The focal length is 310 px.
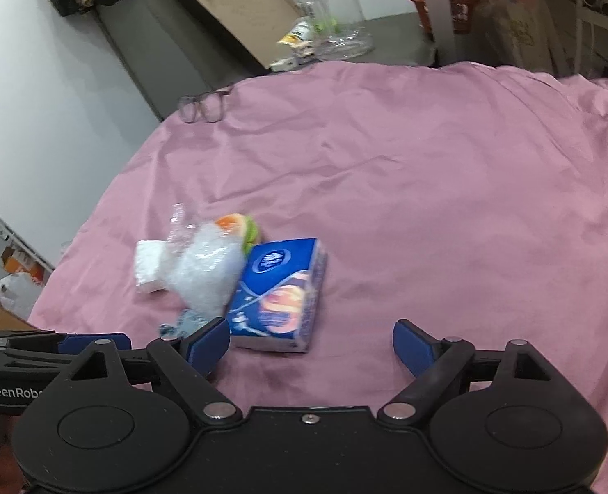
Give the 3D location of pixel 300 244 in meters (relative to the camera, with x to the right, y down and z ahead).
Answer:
(-0.003, -0.002, 0.201)

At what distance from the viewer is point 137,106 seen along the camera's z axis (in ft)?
4.24

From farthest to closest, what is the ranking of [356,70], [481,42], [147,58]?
1. [147,58]
2. [481,42]
3. [356,70]

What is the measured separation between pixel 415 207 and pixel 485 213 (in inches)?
2.01

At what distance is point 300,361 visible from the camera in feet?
0.55

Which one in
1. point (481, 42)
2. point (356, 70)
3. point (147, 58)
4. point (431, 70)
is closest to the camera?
point (431, 70)

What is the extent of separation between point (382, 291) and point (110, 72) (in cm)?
161.4

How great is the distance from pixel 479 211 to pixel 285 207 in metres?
0.15

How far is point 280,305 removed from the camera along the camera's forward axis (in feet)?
0.56

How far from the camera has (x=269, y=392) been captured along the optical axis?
0.16 metres

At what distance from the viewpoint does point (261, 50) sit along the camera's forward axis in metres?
0.59

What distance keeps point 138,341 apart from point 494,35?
2.787 feet

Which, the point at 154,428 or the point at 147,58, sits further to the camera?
the point at 147,58

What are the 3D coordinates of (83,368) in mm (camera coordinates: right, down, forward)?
(-65, 36, 68)

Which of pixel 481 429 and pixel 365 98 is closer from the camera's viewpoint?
pixel 481 429

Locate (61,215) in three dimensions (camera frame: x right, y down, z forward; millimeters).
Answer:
(-1089, -144, 1056)

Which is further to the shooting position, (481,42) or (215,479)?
(481,42)

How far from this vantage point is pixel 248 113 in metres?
0.39

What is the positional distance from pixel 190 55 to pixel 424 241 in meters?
0.62

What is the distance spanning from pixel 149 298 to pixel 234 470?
252 millimetres

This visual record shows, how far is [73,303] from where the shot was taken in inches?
12.02

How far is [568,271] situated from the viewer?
0.13 m

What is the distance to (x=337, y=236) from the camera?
0.712 ft
